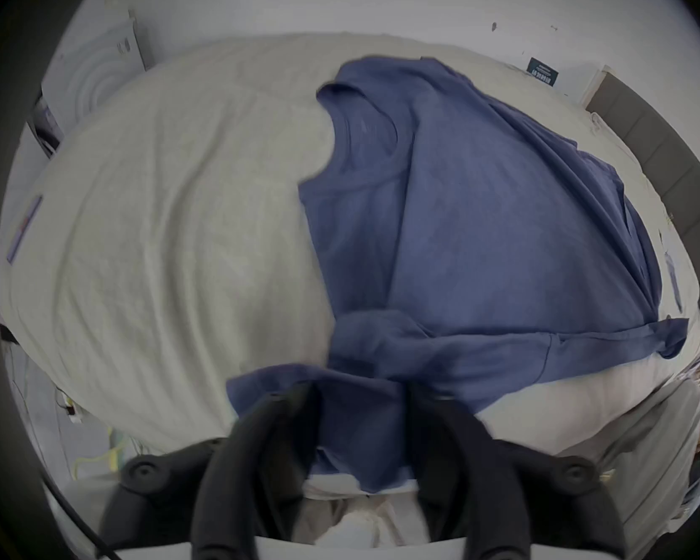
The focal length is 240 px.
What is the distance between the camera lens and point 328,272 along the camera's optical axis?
149mm

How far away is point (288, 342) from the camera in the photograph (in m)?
0.131

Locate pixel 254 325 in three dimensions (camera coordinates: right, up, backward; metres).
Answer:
(-0.057, -0.027, -0.134)

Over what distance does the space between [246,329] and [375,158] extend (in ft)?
0.578

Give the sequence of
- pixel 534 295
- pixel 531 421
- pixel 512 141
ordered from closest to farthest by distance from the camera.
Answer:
1. pixel 531 421
2. pixel 534 295
3. pixel 512 141

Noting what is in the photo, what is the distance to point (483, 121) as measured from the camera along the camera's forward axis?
0.250 metres

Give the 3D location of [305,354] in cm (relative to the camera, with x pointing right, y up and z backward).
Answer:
(-2.5, -4.2, -12.9)

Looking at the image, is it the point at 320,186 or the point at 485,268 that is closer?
the point at 485,268

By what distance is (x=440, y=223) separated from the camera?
0.551 feet

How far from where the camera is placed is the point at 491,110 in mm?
250

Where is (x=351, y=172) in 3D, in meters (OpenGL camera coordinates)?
(0.001, 0.091, -0.189)

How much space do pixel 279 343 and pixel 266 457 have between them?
0.237ft

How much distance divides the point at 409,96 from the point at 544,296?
278 mm

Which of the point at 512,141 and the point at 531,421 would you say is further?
the point at 512,141

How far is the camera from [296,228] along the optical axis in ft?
0.532

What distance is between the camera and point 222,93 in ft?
0.841

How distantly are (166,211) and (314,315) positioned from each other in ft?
0.530

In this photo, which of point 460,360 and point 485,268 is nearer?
point 460,360

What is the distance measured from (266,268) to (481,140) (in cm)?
28.9

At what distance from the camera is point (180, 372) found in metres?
0.117

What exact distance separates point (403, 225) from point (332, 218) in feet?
0.167

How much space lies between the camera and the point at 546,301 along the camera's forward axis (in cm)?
14.8

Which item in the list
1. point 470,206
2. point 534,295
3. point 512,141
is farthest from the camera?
point 512,141
